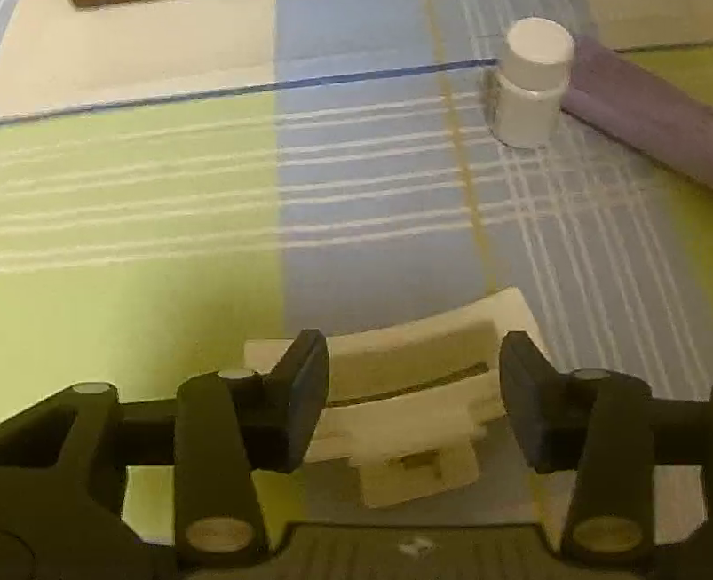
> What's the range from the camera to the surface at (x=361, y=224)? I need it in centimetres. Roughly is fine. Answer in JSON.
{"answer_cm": 24}
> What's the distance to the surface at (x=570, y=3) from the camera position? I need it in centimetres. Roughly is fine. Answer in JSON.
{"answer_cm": 28}
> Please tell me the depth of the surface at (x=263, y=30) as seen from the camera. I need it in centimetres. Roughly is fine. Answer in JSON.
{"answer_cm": 28}
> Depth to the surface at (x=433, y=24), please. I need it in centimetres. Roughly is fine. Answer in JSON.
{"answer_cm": 28}
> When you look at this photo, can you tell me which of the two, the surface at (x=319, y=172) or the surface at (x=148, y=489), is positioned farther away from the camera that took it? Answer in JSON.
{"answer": "surface at (x=319, y=172)"}
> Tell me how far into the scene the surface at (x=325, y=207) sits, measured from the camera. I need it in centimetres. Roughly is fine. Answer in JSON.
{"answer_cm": 25}
